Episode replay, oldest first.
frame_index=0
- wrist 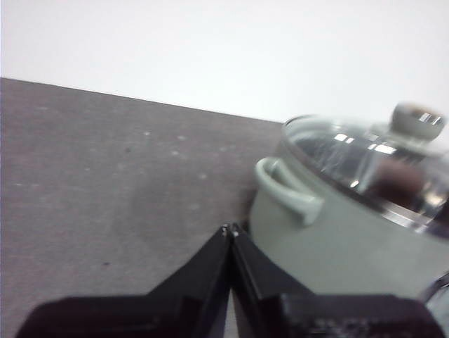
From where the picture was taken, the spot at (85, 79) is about twenty-eight inches away.
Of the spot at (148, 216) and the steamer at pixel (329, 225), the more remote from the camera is the spot at (148, 216).
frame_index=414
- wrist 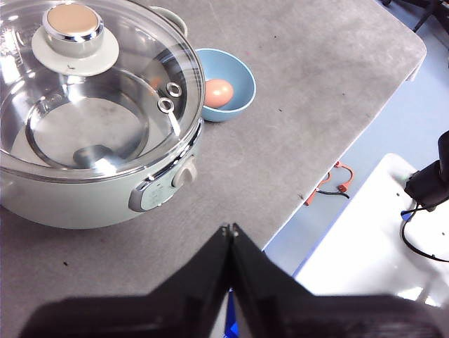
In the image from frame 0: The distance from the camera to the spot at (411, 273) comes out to nine inches.
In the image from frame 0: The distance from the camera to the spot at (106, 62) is twenty-eight inches.
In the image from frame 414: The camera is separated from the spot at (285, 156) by twenty inches.
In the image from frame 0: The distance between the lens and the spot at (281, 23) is twenty-nine inches.
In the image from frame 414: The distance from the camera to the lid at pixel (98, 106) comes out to sixteen inches.
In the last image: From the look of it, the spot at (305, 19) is twenty-seven inches from the camera.
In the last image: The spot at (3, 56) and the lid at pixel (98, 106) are four inches apart.
